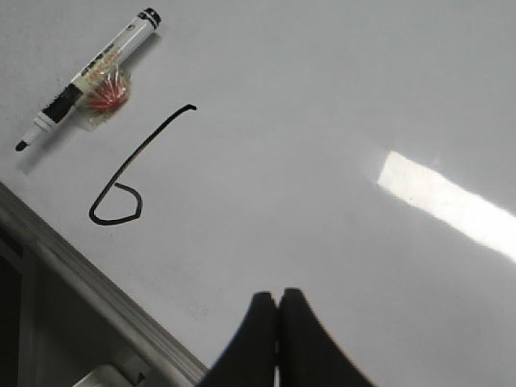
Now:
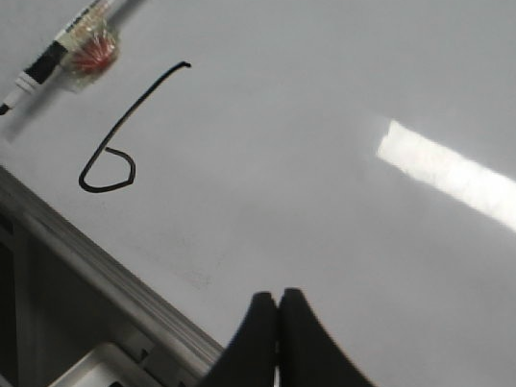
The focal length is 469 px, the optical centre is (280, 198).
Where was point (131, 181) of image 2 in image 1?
[138, 215]
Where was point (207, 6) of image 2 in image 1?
[213, 55]
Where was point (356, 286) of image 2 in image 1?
[342, 321]
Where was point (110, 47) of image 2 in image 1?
[122, 89]
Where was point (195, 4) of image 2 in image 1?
[202, 52]
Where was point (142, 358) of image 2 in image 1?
[139, 381]
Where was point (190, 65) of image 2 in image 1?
[196, 108]
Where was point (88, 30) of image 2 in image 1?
[102, 73]
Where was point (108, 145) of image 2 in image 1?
[117, 181]
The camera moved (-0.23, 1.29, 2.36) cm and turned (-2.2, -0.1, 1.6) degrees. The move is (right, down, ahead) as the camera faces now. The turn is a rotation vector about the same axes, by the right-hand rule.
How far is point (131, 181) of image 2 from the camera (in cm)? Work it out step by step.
In image 1: (138, 215)
Lens distortion: small
Without the rotation = (138, 215) rotated by (2.2, 0.1, -1.6) degrees = (139, 201)
Shift in y = 201 - 181 = 20 px
Pixels from centre = 201 - 198 = 3 px
Depth = (focal length * move down - pixels from centre * move ahead) / shift = (469 * 1.29 - 3 * 2.36) / 20 = (605.01 - 7.08) / 20 = 597.93 / 20 = 29.9 cm
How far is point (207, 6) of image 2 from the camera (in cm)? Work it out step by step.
In image 1: (213, 55)
Lens distortion: small
Without the rotation = (213, 55) rotated by (2.2, 0.1, -1.6) degrees = (209, 37)
Shift in y = 37 - 6 = 31 px
Pixels from centre = 37 - 198 = -161 px
Depth = (focal length * move down - pixels from centre * move ahead) / shift = (469 * 1.29 - (-161) * 2.36) / 31 = (605.01 - (-379.96)) / 31 = 984.97 / 31 = 31.8 cm
